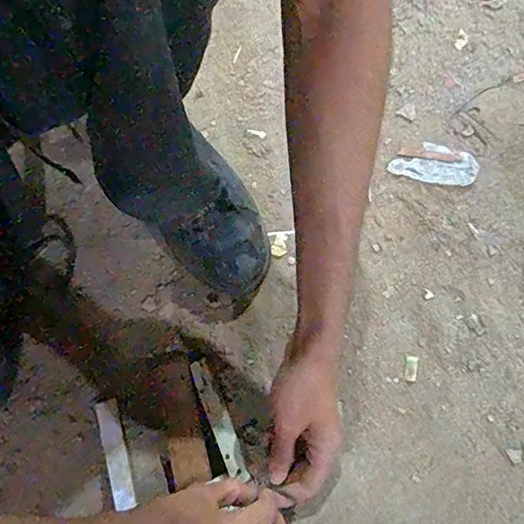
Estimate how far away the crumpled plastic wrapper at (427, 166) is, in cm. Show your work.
Endpoints: (396, 155), (477, 175)
Physical size ≈ 10.1 cm
Apparent size = √((477 - 396)² + (175 - 155)²) = 83 px
Focal length ≈ 460 px
Distance from the camera = focal length · physical size / apparent size = 460 · 10.1 / 83 = 56.0 cm
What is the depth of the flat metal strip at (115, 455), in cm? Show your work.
Endpoints: (105, 401), (127, 510)
Physical size ≈ 10.6 cm
Apparent size = √((127 - 105)² + (510 - 401)²) = 111 px
Distance from the camera = focal length · physical size / apparent size = 460 · 10.6 / 111 = 43.9 cm
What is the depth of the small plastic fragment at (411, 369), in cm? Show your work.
Endpoints: (412, 356), (409, 382)
Physical size ≈ 2.7 cm
Apparent size = √((412 - 409)² + (382 - 356)²) = 26 px
Distance from the camera = focal length · physical size / apparent size = 460 · 2.7 / 26 = 47.8 cm
